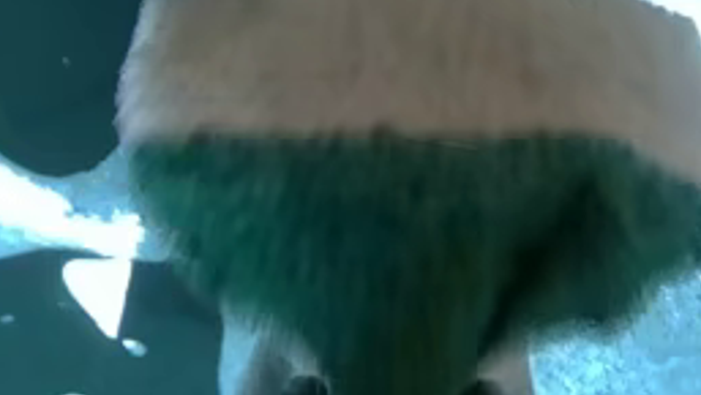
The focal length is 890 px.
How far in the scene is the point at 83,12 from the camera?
0.144 metres

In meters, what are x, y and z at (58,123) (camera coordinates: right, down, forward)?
(-0.050, -0.013, 0.153)

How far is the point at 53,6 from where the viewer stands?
5.64 inches

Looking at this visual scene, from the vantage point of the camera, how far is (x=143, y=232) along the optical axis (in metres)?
0.161

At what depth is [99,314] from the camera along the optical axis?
0.170 m

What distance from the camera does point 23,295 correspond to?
169 millimetres

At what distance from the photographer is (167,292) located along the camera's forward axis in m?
0.167

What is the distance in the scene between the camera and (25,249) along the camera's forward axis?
0.164 metres

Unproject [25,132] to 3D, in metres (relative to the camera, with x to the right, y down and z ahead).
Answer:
(-0.055, -0.012, 0.154)

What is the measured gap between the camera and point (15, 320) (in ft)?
0.562

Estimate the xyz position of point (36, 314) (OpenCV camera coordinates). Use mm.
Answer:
(-58, 21, 171)

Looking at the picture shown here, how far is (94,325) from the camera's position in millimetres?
171
